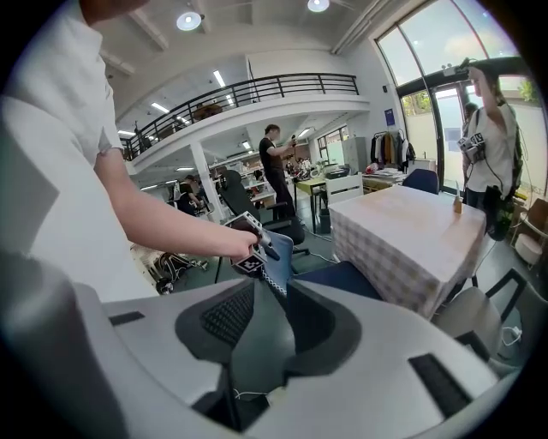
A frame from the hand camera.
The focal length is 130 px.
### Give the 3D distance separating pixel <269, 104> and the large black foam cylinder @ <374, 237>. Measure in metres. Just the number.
No large black foam cylinder in this image.

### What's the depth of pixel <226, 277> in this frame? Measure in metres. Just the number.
1.47

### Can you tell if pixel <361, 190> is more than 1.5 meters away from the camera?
No.

